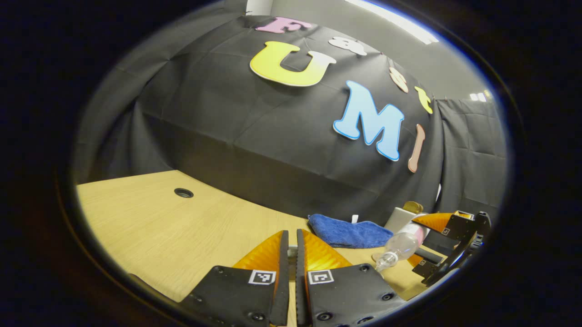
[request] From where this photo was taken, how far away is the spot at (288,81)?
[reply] 18.0 inches
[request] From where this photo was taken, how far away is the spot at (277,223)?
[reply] 15.3 inches
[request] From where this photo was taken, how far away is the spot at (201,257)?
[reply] 5.5 inches
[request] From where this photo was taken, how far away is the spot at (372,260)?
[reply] 10.8 inches
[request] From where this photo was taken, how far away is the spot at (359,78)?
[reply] 20.4 inches
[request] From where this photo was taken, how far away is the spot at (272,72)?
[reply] 17.5 inches
